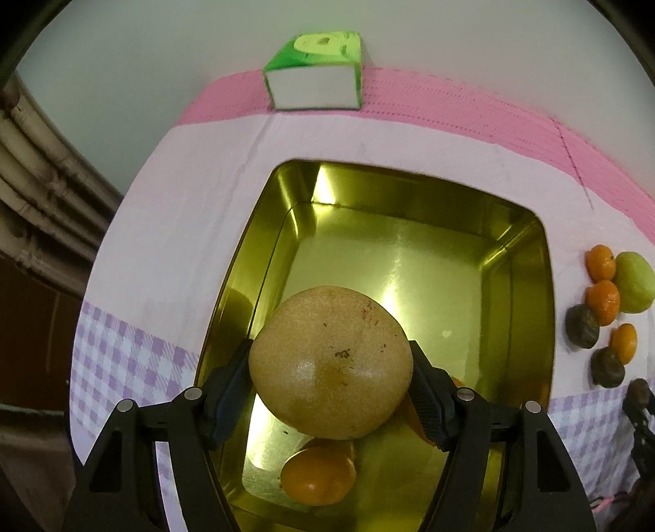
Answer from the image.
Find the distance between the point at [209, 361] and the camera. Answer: 10.7 cm.
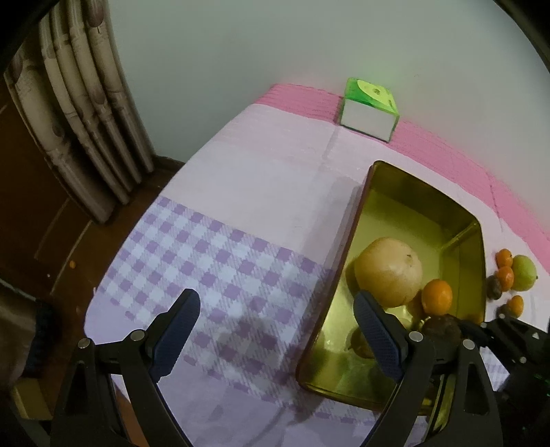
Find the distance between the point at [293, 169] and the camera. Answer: 25.6 cm.
